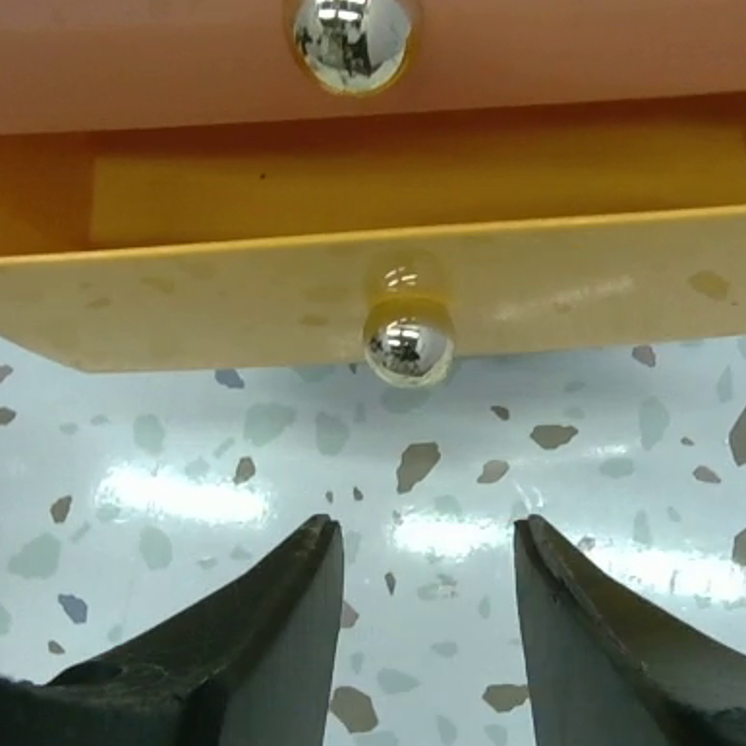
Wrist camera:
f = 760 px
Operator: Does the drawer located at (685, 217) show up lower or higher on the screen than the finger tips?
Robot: The drawer located at (685, 217) is higher in the image.
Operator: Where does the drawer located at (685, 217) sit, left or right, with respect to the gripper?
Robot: It's right for the drawer located at (685, 217).
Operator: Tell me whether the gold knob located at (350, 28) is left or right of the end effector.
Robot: Left!
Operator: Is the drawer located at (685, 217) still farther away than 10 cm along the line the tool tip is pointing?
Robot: no
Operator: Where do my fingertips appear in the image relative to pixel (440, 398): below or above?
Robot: The fingertips appear below pixel (440, 398) in the image.
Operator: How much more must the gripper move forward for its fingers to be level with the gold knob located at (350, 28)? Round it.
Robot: 5 cm from the fingertips.
